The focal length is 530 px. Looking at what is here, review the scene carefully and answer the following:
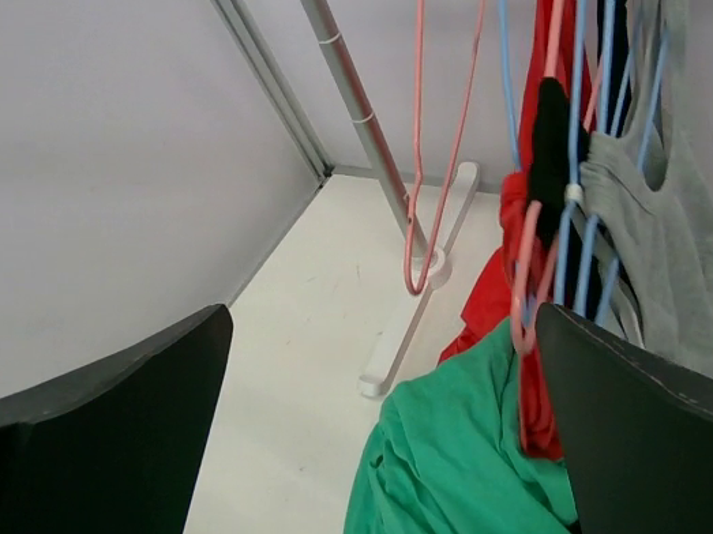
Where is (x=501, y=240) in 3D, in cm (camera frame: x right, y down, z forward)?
(19.2, -3.5, 69.4)

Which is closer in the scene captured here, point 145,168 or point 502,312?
point 502,312

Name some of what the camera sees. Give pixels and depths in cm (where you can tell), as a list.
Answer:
- empty pink hanger (426, 128)
- black garment (548, 143): 24.1 cm

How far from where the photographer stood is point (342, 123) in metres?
0.86

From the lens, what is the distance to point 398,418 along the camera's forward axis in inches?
20.61

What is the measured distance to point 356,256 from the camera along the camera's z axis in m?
0.78

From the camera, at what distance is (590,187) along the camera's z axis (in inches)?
9.46

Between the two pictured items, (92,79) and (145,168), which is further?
(145,168)

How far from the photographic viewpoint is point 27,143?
2.033ft

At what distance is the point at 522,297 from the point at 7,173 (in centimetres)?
60.9

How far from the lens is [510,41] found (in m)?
0.58

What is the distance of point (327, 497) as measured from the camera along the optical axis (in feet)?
1.83

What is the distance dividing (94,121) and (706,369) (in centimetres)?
71.1

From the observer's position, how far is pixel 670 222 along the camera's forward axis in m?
0.36

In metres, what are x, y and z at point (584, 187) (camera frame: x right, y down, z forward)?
(0.107, -0.038, 0.243)

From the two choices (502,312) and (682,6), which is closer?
(682,6)

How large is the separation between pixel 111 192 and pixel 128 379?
0.68 meters

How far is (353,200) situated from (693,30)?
1.713 feet
